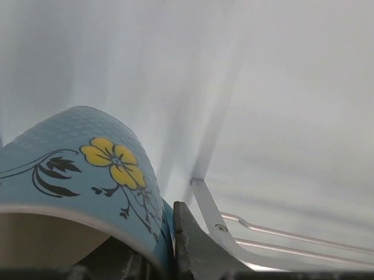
**Question:** Estimate how far from the lens point (x=355, y=64) is. Roughly is fine.
**Answer:** Around 26 cm.

**Question:** Estimate how far from the lens point (x=227, y=99) is. Roughly is fine.
**Answer:** Around 24 cm.

**Question:** Estimate how far from the lens the flowered blue cup at (x=75, y=173) is. Roughly is fine.
**Answer:** Around 10 cm.

**Question:** Estimate how far from the lens point (x=293, y=82) is. Roughly is fine.
**Answer:** Around 25 cm.

